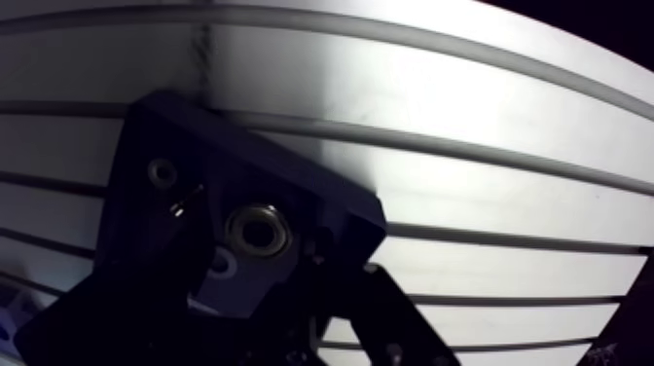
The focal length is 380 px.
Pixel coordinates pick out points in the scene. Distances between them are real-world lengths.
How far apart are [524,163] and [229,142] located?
6.04 inches

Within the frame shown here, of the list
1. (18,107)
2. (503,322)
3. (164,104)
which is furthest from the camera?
(503,322)

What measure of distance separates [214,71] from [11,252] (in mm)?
231

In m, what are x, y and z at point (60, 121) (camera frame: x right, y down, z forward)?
(-0.149, -0.041, 0.170)

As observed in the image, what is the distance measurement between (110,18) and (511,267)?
0.887 feet

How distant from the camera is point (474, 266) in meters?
0.21

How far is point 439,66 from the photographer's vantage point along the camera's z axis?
158 millimetres

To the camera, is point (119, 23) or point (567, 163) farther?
point (567, 163)

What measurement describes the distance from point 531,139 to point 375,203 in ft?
0.30

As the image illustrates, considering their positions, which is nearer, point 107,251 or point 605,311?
point 107,251

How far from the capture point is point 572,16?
5.56 inches

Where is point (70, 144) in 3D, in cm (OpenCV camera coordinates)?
(-14.5, -2.8, 17.7)

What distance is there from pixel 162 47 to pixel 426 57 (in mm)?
123

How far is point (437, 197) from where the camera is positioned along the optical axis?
18.9cm

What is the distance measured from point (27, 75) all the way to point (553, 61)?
11.25 inches

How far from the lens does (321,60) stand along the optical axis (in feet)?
0.52

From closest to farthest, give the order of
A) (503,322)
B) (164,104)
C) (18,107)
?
(164,104)
(18,107)
(503,322)

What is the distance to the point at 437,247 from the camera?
204 mm

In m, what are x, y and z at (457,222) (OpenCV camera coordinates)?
(0.074, 0.016, 0.196)

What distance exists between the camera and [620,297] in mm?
237

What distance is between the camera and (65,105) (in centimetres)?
17.1

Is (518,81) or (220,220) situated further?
(220,220)

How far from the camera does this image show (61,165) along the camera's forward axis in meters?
0.18
